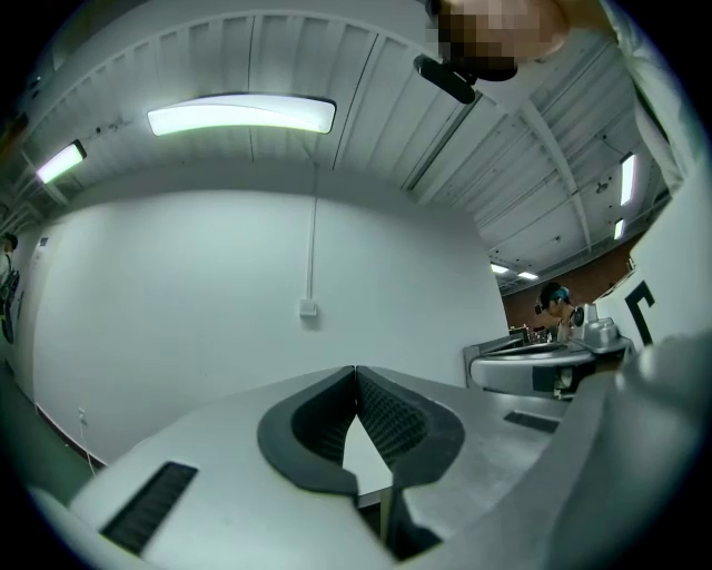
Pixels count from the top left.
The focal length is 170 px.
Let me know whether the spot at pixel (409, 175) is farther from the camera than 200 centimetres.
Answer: no
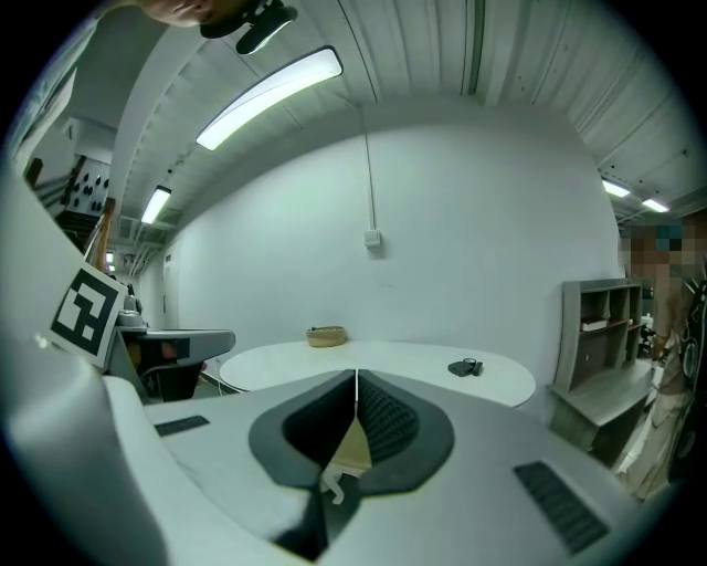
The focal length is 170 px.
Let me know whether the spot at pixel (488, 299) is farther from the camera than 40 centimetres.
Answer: yes
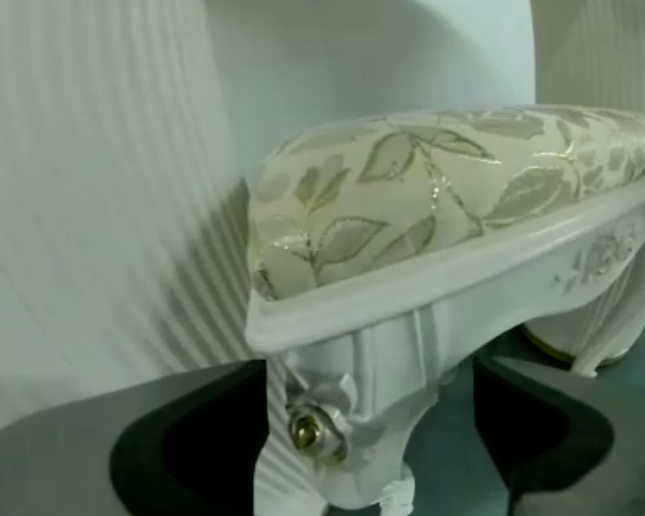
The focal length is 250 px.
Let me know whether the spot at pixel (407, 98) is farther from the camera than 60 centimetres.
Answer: no
